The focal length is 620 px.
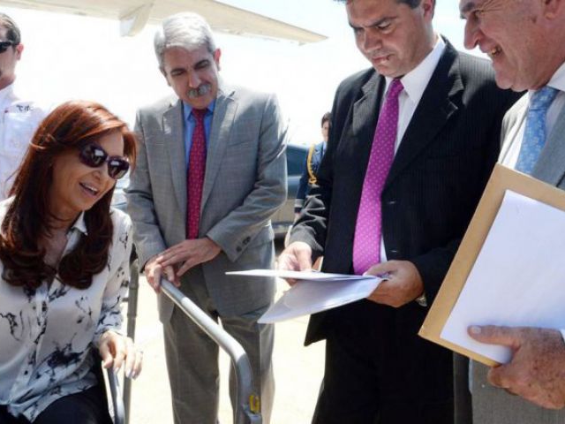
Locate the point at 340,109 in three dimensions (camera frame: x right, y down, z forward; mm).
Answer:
(214, -378, 2317)

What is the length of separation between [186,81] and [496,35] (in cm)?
152

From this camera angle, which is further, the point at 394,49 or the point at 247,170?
the point at 247,170

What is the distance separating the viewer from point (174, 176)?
2744mm

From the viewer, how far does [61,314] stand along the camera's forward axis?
2.05m

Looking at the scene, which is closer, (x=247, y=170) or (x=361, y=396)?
(x=361, y=396)

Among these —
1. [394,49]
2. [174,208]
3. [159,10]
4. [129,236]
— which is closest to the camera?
[394,49]

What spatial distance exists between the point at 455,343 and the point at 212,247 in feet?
5.27

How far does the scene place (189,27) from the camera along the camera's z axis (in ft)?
8.61

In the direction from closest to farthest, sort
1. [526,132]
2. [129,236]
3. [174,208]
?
[526,132]
[129,236]
[174,208]

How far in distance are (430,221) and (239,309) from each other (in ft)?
3.80

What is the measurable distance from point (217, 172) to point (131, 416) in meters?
1.68

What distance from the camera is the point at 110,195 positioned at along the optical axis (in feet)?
7.44

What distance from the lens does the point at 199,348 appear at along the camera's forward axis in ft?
9.40

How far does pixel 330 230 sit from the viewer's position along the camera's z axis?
2.20 meters

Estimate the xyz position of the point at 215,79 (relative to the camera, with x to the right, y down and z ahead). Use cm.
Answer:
(-30, -59, 275)

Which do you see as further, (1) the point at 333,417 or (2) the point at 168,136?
(2) the point at 168,136

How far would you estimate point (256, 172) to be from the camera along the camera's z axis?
9.38 ft

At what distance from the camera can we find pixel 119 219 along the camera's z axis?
7.59 ft

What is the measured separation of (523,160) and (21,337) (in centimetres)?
159

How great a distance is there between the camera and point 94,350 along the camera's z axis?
7.10 feet

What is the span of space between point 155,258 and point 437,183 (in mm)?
1255

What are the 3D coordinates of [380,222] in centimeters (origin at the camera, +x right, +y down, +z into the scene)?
(32, 3, 202)
